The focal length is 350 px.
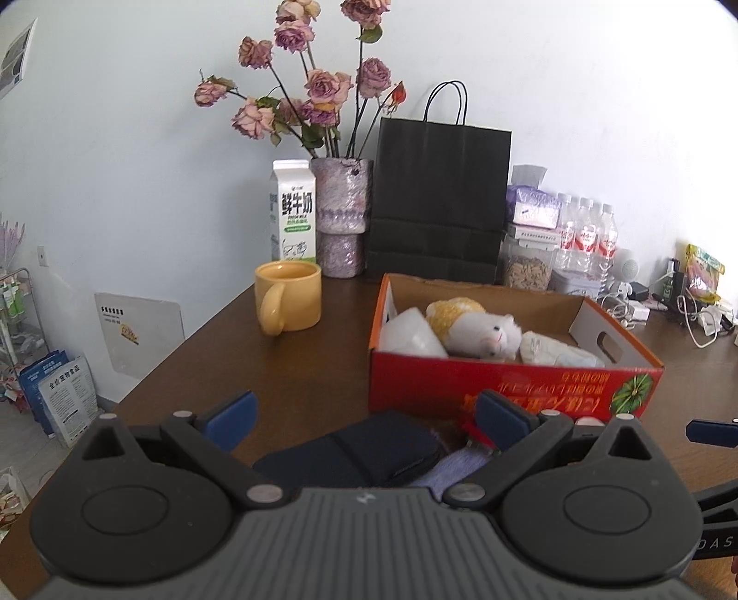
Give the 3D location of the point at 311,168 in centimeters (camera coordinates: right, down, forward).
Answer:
(-10.7, -27.0, 62.6)

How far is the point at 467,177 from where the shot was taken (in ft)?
1.934

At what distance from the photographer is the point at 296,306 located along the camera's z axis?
455mm

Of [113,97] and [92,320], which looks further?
[92,320]

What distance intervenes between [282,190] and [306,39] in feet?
0.888

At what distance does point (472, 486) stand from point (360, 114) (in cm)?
61.1

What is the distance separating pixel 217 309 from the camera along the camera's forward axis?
0.893 metres

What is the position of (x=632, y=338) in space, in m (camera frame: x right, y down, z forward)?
(0.332, 0.038, 0.336)

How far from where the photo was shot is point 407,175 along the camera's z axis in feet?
1.997

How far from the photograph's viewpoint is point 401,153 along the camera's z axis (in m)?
0.596

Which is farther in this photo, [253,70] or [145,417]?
[253,70]

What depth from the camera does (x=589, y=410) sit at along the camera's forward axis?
0.292 metres

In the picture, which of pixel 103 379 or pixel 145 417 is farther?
pixel 103 379

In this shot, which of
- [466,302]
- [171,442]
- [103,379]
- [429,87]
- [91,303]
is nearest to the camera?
[171,442]

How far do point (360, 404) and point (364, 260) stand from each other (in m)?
0.426

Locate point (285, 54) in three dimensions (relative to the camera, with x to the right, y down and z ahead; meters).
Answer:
(-0.186, -0.584, 0.622)

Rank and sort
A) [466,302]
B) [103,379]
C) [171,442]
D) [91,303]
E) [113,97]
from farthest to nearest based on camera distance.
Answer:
1. [103,379]
2. [91,303]
3. [113,97]
4. [466,302]
5. [171,442]

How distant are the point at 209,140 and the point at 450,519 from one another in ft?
2.965

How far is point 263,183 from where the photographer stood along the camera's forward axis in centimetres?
74.9

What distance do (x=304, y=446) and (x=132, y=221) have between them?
3.103 ft

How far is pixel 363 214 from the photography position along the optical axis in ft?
2.130

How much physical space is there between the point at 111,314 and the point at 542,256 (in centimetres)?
129.0

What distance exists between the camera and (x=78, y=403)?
1014mm
